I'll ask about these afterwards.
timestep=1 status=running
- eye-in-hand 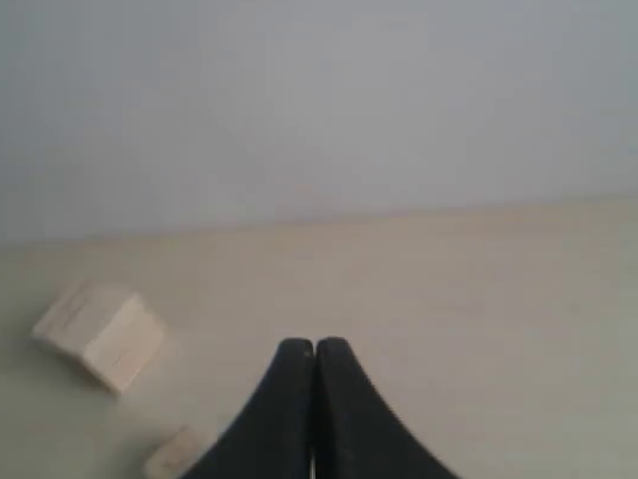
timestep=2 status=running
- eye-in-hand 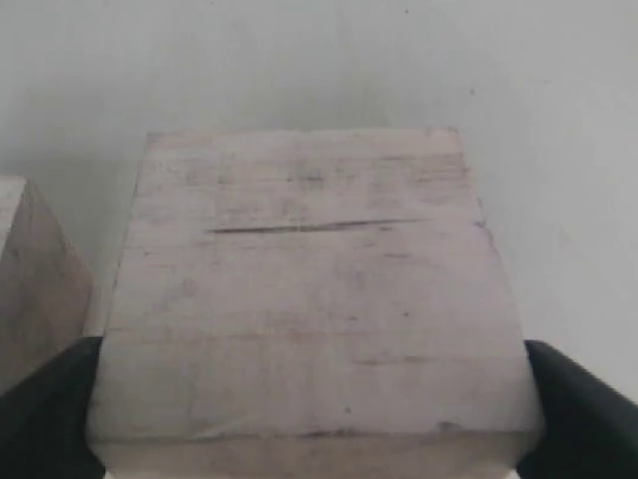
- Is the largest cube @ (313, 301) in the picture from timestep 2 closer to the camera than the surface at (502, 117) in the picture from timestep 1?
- Yep
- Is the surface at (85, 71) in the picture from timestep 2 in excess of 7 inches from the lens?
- Yep
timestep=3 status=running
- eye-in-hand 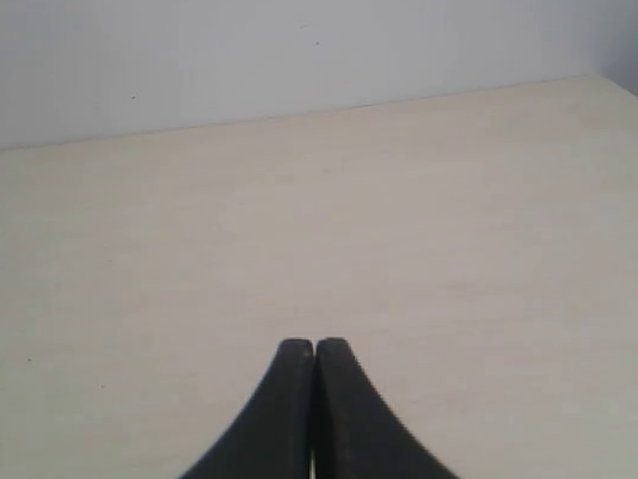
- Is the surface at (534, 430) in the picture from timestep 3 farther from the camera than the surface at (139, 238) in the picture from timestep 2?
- Yep
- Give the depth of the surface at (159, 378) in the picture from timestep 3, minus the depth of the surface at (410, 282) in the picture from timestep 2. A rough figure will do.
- 10 inches
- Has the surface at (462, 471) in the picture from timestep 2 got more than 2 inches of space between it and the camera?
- Yep
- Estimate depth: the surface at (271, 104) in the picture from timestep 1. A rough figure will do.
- 23 inches
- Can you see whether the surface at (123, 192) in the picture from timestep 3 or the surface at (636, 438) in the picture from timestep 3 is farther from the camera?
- The surface at (123, 192) in the picture from timestep 3
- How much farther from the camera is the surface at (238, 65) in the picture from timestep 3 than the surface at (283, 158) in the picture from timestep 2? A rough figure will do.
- 19 inches
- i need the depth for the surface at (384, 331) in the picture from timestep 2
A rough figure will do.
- 4 inches
